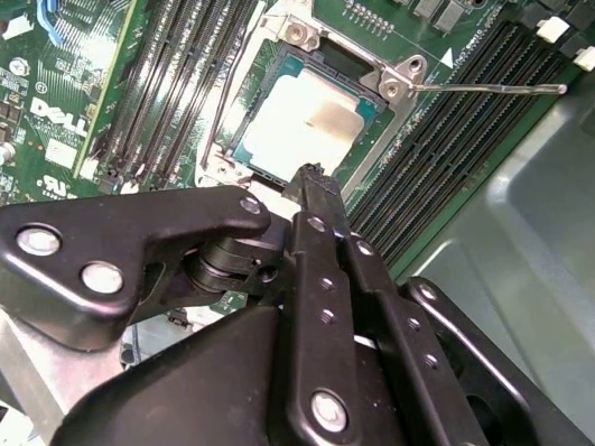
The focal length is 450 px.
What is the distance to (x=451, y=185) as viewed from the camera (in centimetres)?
21.4

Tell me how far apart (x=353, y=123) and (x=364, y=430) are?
14.3 centimetres

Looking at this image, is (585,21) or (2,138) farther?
(2,138)

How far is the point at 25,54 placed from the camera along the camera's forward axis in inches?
7.14

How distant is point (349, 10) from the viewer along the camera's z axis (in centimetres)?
17.6

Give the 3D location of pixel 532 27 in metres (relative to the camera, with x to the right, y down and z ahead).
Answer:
(0.086, -0.071, 0.164)

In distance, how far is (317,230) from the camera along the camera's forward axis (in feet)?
0.40

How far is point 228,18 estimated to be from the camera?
0.574ft

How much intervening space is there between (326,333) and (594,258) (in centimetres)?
12.5

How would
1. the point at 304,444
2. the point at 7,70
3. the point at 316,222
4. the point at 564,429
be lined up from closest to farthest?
the point at 304,444 → the point at 564,429 → the point at 316,222 → the point at 7,70

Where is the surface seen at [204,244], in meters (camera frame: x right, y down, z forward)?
(-0.023, 0.005, 0.108)

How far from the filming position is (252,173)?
0.21m

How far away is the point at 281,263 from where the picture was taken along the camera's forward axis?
11.1 centimetres

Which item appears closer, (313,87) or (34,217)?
(34,217)

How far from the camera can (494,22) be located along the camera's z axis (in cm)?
17.9

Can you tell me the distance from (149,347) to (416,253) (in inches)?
7.24

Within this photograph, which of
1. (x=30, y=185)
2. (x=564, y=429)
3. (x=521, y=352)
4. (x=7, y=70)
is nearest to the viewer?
(x=564, y=429)

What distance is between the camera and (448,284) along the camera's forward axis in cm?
21.5

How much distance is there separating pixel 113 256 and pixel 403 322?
61 mm

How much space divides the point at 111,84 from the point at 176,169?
0.06 metres

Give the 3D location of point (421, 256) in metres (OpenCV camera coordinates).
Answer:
(0.066, 0.018, 0.240)

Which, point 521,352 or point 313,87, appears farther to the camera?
point 313,87

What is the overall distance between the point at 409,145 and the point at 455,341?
0.11m
